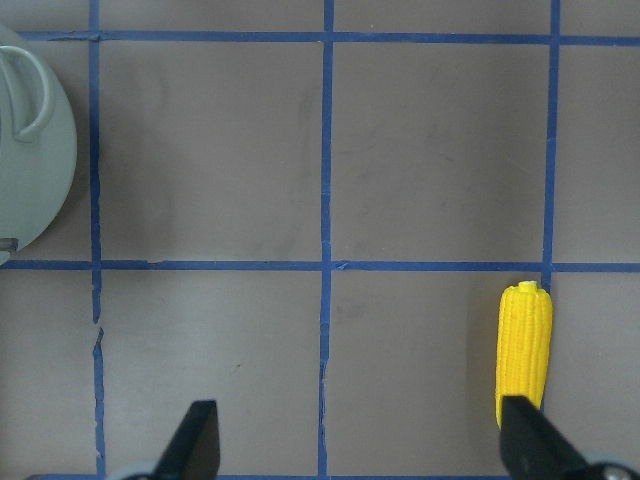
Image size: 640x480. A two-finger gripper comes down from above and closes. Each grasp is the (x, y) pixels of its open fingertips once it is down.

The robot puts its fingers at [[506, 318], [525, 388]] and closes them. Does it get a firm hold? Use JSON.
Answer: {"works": false, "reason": "too_narrow"}

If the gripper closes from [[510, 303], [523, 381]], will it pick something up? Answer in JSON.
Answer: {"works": false, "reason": "too_narrow"}

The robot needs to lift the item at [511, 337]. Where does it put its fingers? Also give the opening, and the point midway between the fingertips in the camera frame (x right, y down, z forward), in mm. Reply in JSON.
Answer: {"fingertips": [[477, 328], [557, 340]], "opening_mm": 86, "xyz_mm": [206, 98, 488]}

